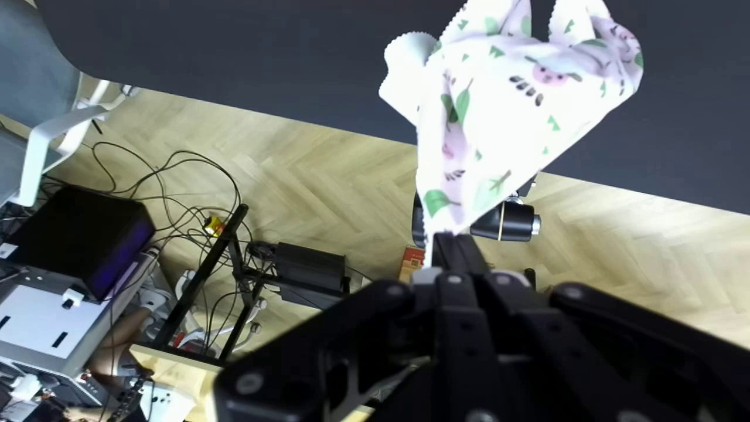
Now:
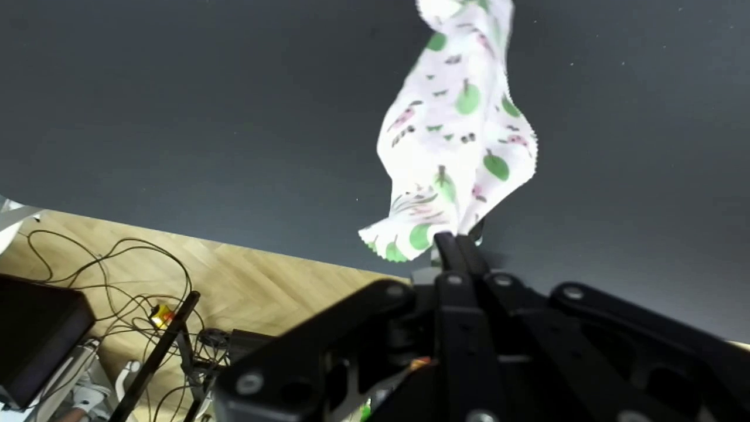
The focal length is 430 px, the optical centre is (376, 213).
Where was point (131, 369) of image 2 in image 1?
[188, 277]
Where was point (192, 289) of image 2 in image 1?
[241, 202]
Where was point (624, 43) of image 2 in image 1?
out of view
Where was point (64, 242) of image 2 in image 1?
[125, 154]
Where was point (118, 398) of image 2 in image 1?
[177, 302]
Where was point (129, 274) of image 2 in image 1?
[184, 186]
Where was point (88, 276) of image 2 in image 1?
[147, 188]
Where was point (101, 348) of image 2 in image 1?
[161, 256]
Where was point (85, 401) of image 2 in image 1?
[150, 302]
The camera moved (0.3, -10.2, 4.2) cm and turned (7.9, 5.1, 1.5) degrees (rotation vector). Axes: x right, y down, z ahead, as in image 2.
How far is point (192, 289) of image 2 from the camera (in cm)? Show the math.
In image 1: (241, 202)
Lens distortion: small
With the camera's turn undone = (241, 202) rotated by (-7.9, -5.1, -1.5) degrees = (197, 266)
Parallax in y = 266 - 289 = -23 px
Pixels from centre = 266 - 213 = 53 px
Depth = (focal length * move down - pixels from centre * move ahead) / parallax = (430 * (-10.2) - 53 * 4.2) / (-23) = (-4386 - 222.6) / (-23) = -4608.6 / (-23) = 200.4 cm
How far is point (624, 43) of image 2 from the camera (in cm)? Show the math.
In image 1: out of view, so can't triangulate
Depth ~ 39.7 cm
